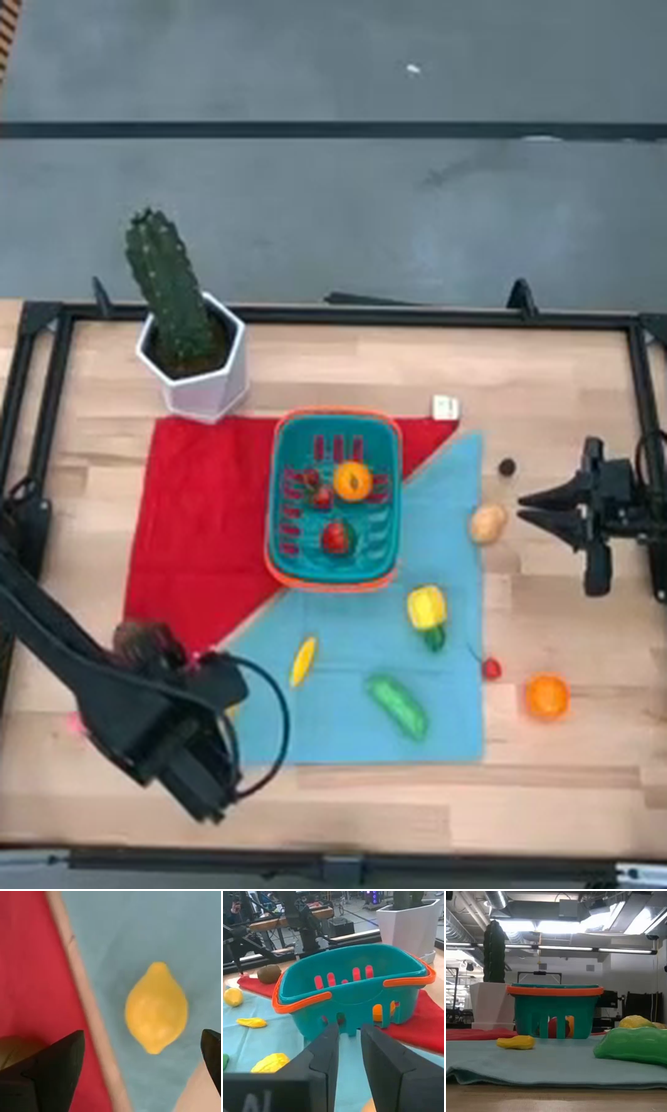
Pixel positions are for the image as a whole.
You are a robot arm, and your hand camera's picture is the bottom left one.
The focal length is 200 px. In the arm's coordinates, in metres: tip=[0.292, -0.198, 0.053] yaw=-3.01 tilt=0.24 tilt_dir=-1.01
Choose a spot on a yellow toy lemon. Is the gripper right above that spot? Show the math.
Yellow toy lemon: at (156, 1007)
Where the gripper would land: (138, 1028)
Offset right in the picture ~ 0.011 m
Offset up in the picture ~ 0.014 m
Picture right, in the arm's axes = (cos(yaw), sin(yaw)) = (cos(-3.01), sin(-3.01)) = (-0.991, -0.131)
Picture up, in the arm's axes = (-sin(yaw), cos(yaw)) = (0.131, -0.991)
Move = offset right * picture right + offset up * picture up = 0.011 * (-0.991, -0.131) + 0.014 * (0.131, -0.991) = (-0.009, -0.015) m
New position = tip + move = (0.292, -0.198) + (-0.009, -0.015) = (0.283, -0.213) m
Distance to move = sqrt((-0.009)**2 + (-0.015)**2) = 0.017 m
Lined up (within 0.02 m)? 0.017 < 0.02, so yes
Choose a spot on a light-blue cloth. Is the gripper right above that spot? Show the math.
Light-blue cloth: at (210, 946)
Where the gripper would land: (138, 1028)
Offset right in the picture ~ 0.052 m
Offset up in the picture ~ 0.056 m
Picture right, in the arm's axes = (cos(yaw), sin(yaw)) = (cos(-3.01), sin(-3.01)) = (-0.991, -0.131)
Picture up, in the arm's axes = (-sin(yaw), cos(yaw)) = (0.131, -0.991)
Move = offset right * picture right + offset up * picture up = 0.052 * (-0.991, -0.131) + 0.056 * (0.131, -0.991) = (-0.044, -0.062) m
New position = tip + move = (0.292, -0.198) + (-0.044, -0.062) = (0.248, -0.260) m
Distance to move = sqrt((-0.044)**2 + (-0.062)**2) = 0.076 m
Lined up (within 0.02 m)? 0.076 >= 0.02, so no
